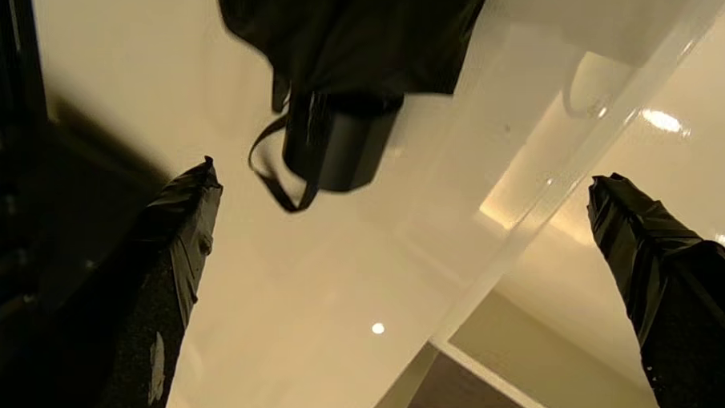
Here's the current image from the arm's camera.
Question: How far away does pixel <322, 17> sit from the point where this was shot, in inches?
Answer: 5

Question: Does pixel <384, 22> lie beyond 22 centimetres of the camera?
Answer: No

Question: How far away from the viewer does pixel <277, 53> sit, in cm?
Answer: 14

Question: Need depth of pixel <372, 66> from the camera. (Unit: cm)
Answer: 15

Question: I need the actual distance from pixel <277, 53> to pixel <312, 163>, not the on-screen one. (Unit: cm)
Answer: 5

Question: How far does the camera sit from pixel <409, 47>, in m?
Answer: 0.14

